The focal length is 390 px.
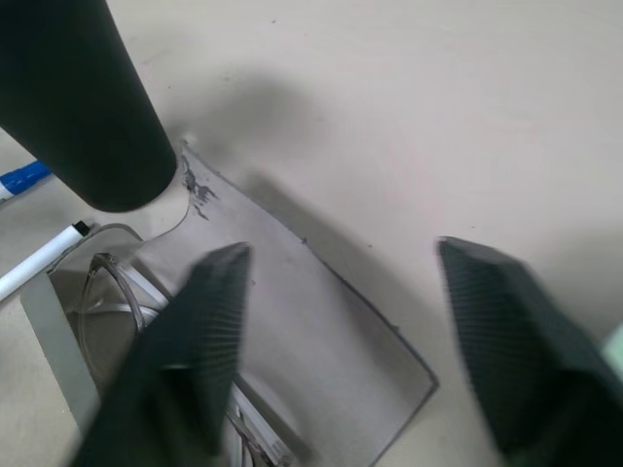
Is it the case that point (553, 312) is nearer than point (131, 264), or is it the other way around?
point (553, 312)

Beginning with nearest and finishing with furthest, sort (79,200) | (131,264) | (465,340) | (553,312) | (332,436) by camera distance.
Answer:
(553,312) < (465,340) < (332,436) < (131,264) < (79,200)

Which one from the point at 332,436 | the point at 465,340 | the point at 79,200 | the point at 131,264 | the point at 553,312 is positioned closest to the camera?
the point at 553,312

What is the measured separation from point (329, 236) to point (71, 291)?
12.2 cm

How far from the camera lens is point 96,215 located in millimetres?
227

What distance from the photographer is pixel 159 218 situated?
0.22 metres

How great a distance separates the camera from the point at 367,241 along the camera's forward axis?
192 mm

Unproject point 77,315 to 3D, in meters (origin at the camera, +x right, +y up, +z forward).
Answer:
(-0.103, -0.037, 0.170)

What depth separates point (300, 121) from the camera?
0.819 ft

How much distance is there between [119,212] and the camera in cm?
22.6

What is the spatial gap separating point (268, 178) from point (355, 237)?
6.7cm

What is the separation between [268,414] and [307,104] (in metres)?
0.19

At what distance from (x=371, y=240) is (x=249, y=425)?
3.91 inches

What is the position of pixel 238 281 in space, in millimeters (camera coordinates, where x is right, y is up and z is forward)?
(-17, -12, 91)

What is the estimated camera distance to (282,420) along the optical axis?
0.15m

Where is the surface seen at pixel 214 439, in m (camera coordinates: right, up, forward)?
(-0.018, -0.038, 0.070)

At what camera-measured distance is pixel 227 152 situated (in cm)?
24.4

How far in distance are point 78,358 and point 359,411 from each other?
0.358 feet

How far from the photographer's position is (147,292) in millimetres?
174

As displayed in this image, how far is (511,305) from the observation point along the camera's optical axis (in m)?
0.07

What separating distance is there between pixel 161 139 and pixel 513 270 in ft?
0.66

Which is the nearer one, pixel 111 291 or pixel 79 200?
pixel 111 291

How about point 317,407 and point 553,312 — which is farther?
point 317,407
